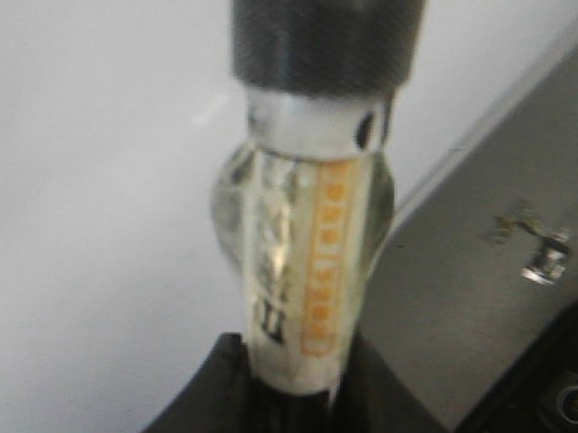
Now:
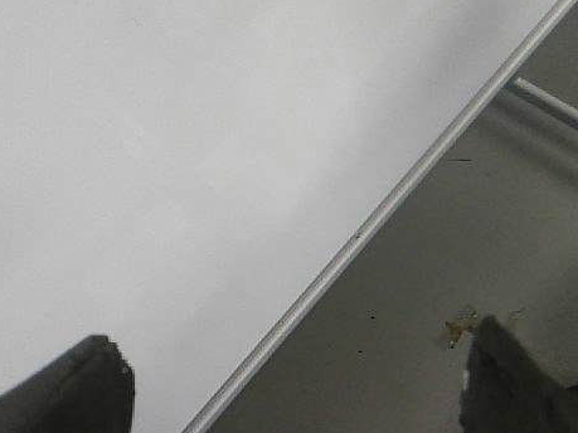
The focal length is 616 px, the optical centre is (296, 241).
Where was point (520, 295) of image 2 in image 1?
out of view
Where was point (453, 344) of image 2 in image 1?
[502, 239]
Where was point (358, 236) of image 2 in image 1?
[454, 148]
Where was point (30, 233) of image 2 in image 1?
[69, 160]
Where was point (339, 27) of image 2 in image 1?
out of view
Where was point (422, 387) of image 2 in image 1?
[465, 283]
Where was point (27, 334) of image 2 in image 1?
[70, 282]
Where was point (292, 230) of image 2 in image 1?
hidden
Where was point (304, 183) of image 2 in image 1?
hidden
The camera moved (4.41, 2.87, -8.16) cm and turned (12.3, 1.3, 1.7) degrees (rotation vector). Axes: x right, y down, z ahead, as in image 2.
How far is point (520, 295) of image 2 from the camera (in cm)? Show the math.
Same point in image 1: out of view, so can't triangulate
Depth ≈ 114.5 cm
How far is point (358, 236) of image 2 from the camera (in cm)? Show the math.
Same point in image 1: (454, 148)
Lens distortion: small
Without the rotation = (454, 148) rotated by (-12.3, -1.3, -1.7) degrees = (437, 277)
Shift in x = 437 - 358 = 79 px
Pixels from centre = 437 - 296 = 141 px
Depth = (focal length * move right - pixels from centre * move ahead) / shift = (616 * 4.41 - 141 * (-8.16)) / 79 = (2716.56 - (-1150.56)) / 79 = 3867.12 / 79 = 49.0 cm
